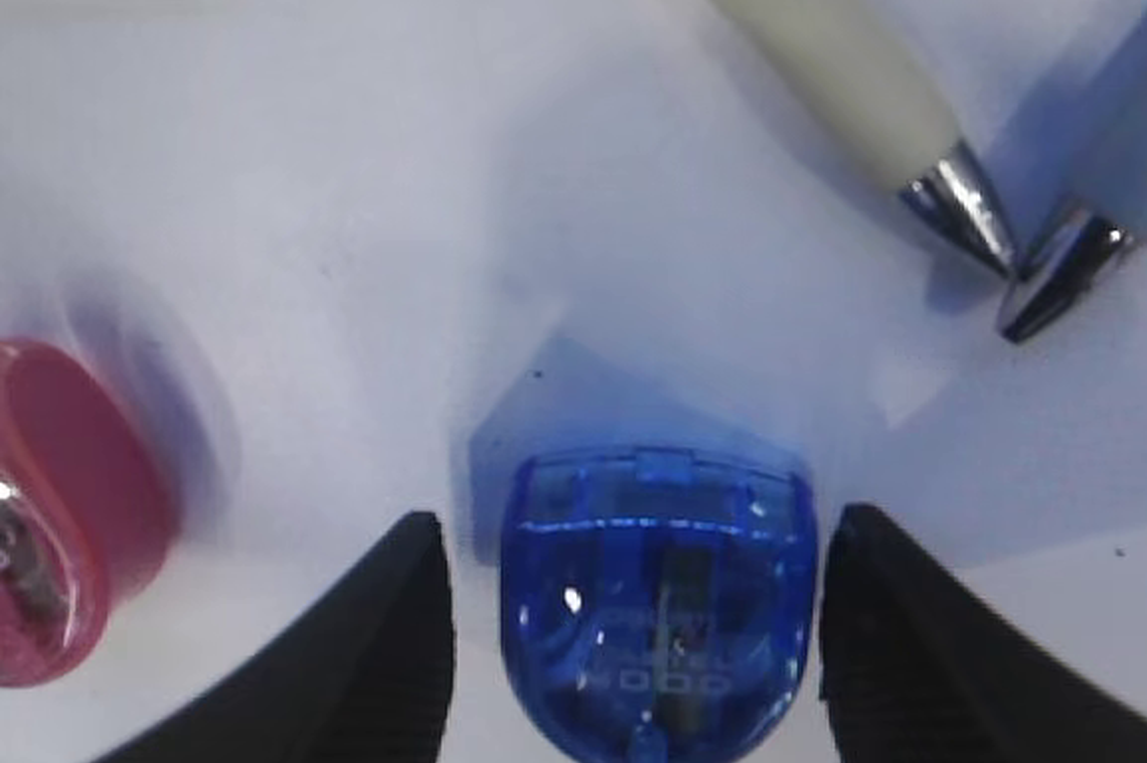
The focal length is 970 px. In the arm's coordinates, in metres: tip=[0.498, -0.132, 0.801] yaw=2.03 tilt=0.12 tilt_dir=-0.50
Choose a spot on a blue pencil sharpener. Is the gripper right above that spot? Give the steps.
Blue pencil sharpener: at (660, 567)
Going straight down, the gripper lands at: (630, 535)
Error right in the picture: about 0.005 m
Error up in the picture: about 0.005 m (measured in the arm's xy plane; from this camera angle, the point appears below the landing spot)
Picture right, in the arm's axes = (cos(yaw), sin(yaw)) = (cos(2.03), sin(2.03)) = (-0.443, 0.896)
Picture up, in the arm's axes = (-sin(yaw), cos(yaw)) = (-0.896, -0.443)
Move = error right * picture right + error up * picture up = 0.005 * (-0.443, 0.896) + 0.005 * (-0.896, -0.443) = (-0.007, 0.002) m
Goal = tip + move = (0.498, -0.132) + (-0.007, 0.002) = (0.491, -0.130) m
Length of the move = sqrt((-0.007)^2 + 0.002^2) = 0.007 m
Lined up (within 0.02 m)? 0.007 < 0.02, so yes
